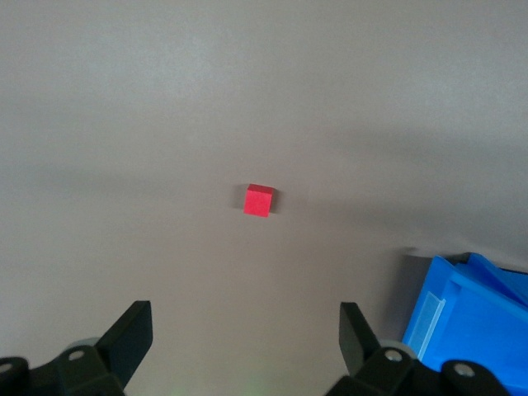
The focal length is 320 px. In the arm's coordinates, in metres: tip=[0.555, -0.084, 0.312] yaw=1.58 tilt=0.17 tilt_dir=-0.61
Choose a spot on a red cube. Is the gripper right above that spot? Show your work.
Red cube: pixel (260, 200)
Going straight down, the gripper lands at: (280, 194)
Error right in the picture ≈ -0.027 m
Error up in the picture ≈ -0.002 m
Picture right, in the arm's axes = (cos(yaw), sin(yaw)) = (cos(1.58), sin(1.58)) = (-0.009, 1.000)
Picture up, in the arm's axes = (-sin(yaw), cos(yaw)) = (-1.000, -0.009)
Move = error right × picture right + error up × picture up = -0.027 × (-0.009, 1.000) + (-0.002) × (-1.000, -0.009) = (0.002, -0.027) m
Goal = tip + move = (0.555, -0.084) + (0.002, -0.027) = (0.557, -0.111) m
Distance to move = √(0.002² + (-0.027)²) = 0.027 m
Lined up (within 0.02 m)? 0.027 ≥ 0.02, so no
